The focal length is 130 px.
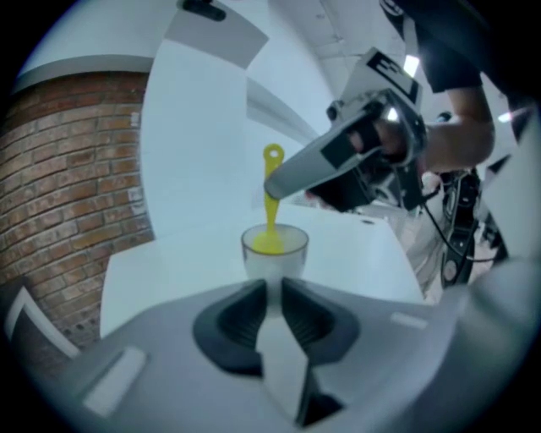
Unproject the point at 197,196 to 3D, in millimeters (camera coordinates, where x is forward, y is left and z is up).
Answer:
(405, 261, 68)

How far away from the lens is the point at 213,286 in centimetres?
18.5

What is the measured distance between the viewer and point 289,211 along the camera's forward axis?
22.86 inches

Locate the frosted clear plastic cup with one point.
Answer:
[275, 265]

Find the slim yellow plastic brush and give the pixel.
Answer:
[272, 211]

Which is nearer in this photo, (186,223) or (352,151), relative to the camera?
(352,151)

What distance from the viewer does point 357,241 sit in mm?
299

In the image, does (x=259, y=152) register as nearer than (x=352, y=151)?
No

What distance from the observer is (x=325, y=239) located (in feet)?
1.051

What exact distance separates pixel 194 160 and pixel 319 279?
1.578ft

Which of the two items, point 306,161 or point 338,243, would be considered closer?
point 306,161

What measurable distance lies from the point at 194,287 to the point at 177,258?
0.112m

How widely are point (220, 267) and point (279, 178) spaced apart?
0.217 meters

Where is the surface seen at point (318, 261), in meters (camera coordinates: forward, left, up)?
(0.239, -0.092, -0.092)

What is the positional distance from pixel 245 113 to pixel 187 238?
0.557 metres

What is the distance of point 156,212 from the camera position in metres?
0.306

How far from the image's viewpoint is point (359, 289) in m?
0.162

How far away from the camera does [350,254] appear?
25.2 centimetres

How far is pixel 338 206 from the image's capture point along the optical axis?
13.8 cm
